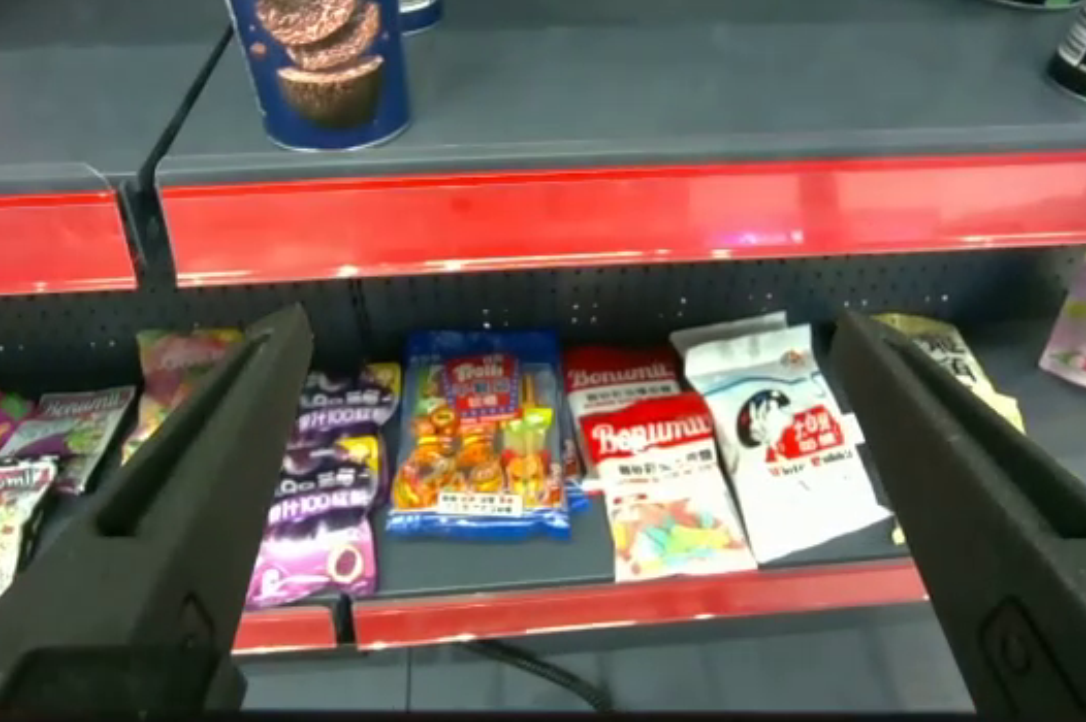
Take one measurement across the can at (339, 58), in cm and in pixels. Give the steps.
True span ≈ 6.0 cm
Endpoints: (249, 69), (401, 52)
Span in pixels = sqrt((401 - 249)^2 + (69 - 52)^2) = 153 px
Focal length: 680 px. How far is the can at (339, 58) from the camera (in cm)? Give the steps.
Depth = focal length * true span / span in pixels = 680 * 6.0 / 153 = 26.7 cm
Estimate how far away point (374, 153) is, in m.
0.28
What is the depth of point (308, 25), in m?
0.25
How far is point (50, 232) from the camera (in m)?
0.28
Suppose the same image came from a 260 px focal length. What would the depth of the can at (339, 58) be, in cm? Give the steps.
Depth = focal length * true span / span in pixels = 260 * 6.0 / 153 = 10.2 cm
